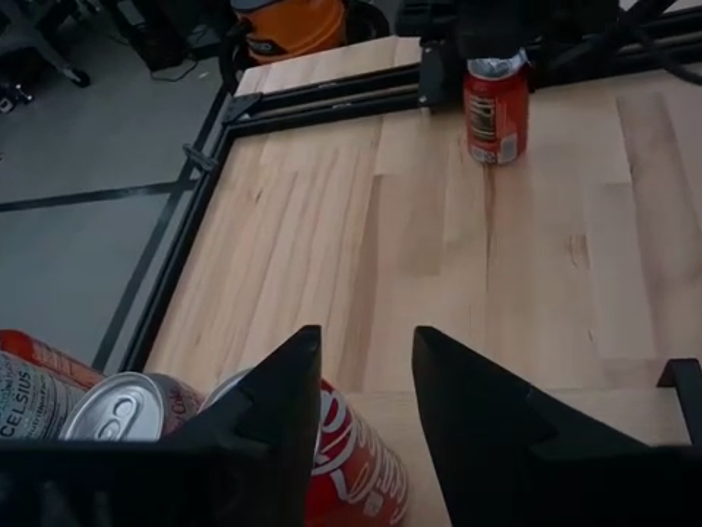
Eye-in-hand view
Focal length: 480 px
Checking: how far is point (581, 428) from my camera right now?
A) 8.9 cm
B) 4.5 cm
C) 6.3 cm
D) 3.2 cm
C
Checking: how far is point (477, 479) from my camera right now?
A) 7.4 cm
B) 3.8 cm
A
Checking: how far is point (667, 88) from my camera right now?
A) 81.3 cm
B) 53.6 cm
B
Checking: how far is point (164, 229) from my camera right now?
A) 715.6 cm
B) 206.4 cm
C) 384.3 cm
B
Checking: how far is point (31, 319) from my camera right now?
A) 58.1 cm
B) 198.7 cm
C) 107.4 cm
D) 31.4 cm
B
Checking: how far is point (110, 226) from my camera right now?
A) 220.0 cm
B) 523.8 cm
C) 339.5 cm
A
